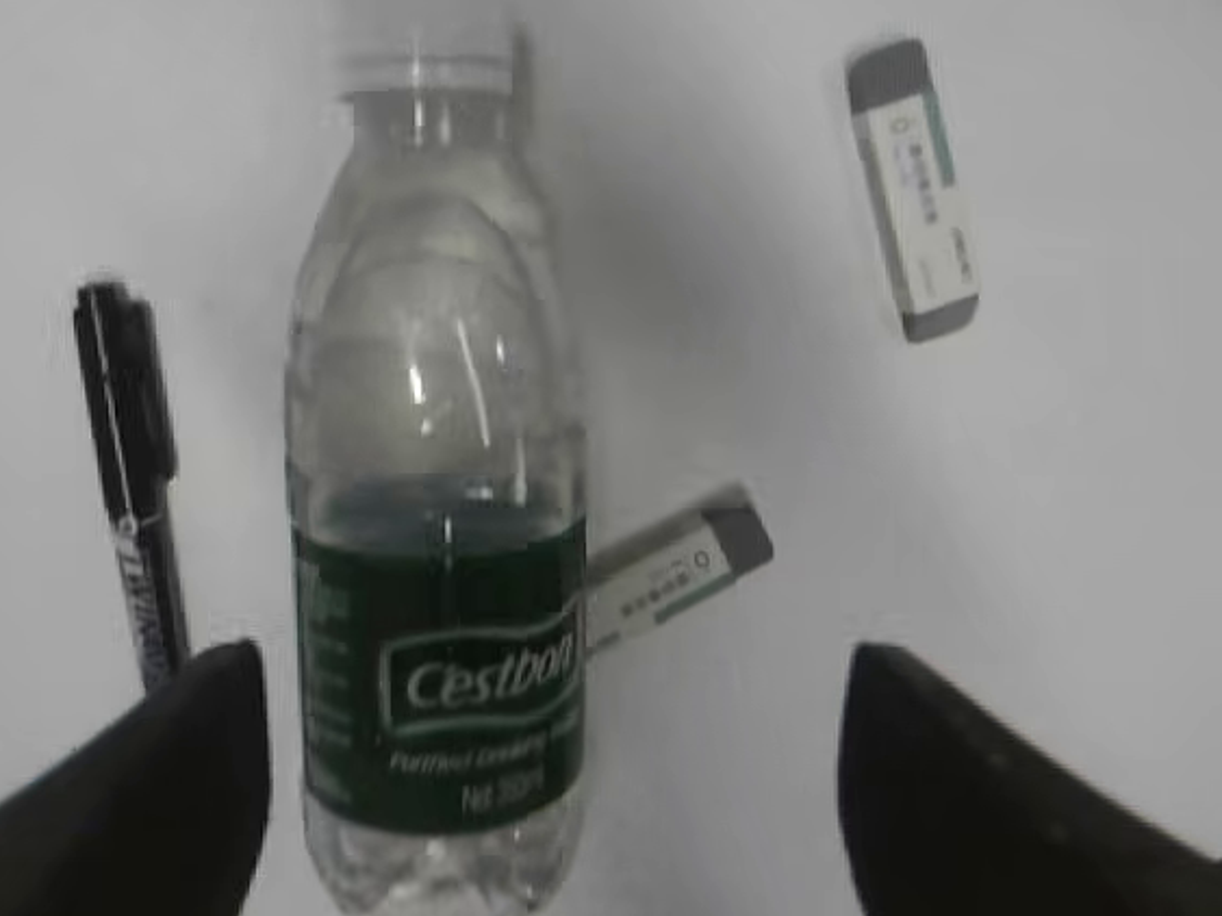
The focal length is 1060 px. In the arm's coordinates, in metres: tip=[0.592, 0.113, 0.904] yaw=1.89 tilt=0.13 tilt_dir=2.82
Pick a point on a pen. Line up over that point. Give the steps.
Pen: at (116, 326)
Where the gripper would land: (512, 505)
Error right in the picture: about -0.079 m
Error up in the picture: about 0.025 m
Picture right, in the arm's axes = (cos(yaw), sin(yaw)) = (cos(1.89), sin(1.89)) = (-0.314, 0.949)
Picture up, in the arm's axes = (-sin(yaw), cos(yaw)) = (-0.949, -0.314)
Move = error right * picture right + error up * picture up = -0.079 * (-0.314, 0.949) + 0.025 * (-0.949, -0.314) = (0.001, -0.083) m
New position = tip + move = (0.592, 0.113) + (0.001, -0.083) = (0.593, 0.030) m
Length of the move = sqrt(0.001^2 + (-0.083)^2) = 0.083 m
Lined up before the move (within 0.02 m)? 0.083 >= 0.02, so no
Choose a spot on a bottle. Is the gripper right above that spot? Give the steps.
Bottle: at (433, 398)
Where the gripper would land: (512, 505)
Error right in the picture: about -0.015 m
Error up in the picture: about 0.020 m
Picture right, in the arm's axes = (cos(yaw), sin(yaw)) = (cos(1.89), sin(1.89)) = (-0.314, 0.949)
Picture up, in the arm's axes = (-sin(yaw), cos(yaw)) = (-0.949, -0.314)
Move = error right * picture right + error up * picture up = -0.015 * (-0.314, 0.949) + 0.020 * (-0.949, -0.314) = (-0.014, -0.021) m
New position = tip + move = (0.592, 0.113) + (-0.014, -0.021) = (0.578, 0.092) m
Length of the move = sqrt((-0.014)^2 + (-0.021)^2) = 0.025 m
Lined up (within 0.02 m)? 0.025 >= 0.02, so no
